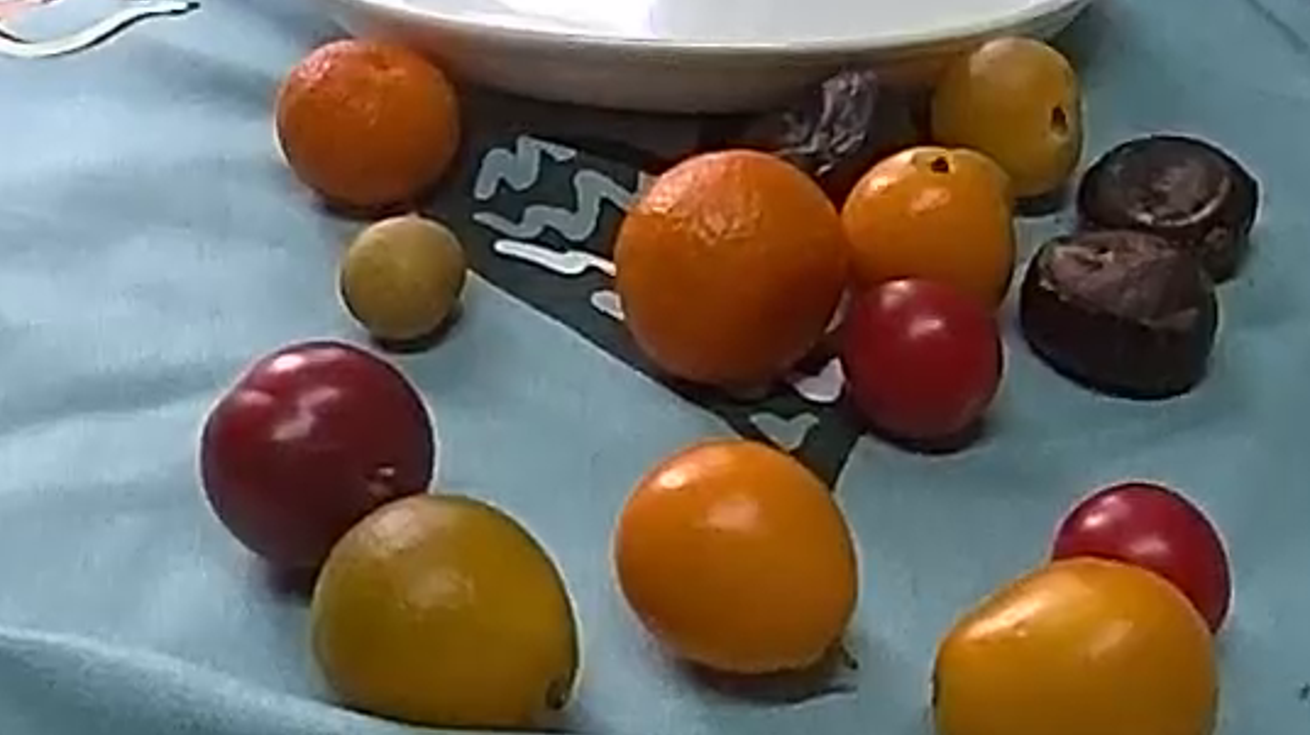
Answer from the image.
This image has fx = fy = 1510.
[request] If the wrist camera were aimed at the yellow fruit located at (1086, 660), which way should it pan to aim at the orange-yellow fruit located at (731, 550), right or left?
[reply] Left
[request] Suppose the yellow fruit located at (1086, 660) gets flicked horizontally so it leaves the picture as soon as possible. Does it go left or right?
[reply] Right
